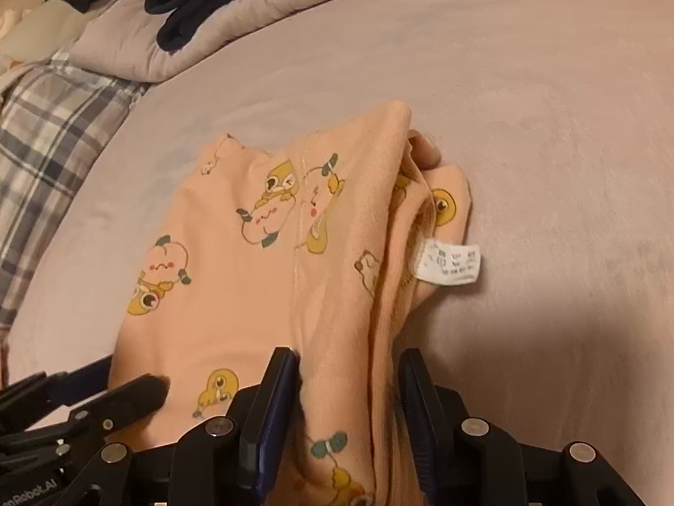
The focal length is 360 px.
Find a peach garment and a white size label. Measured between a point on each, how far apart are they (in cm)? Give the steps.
Peach garment: pixel (289, 248), depth ≈ 15.3 cm
White size label: pixel (440, 262), depth ≈ 11.8 cm
Difference across the image ≈ 5.6 cm
Depth difference = 15.3 - 11.8 = 3.5 cm
Distance = sqrt(difference across the image^2 + depth difference^2) = sqrt(5.6^2 + 3.5^2) = 6.6 cm
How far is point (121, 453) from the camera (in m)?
0.061
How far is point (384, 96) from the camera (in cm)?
21.9
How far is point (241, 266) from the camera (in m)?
0.164
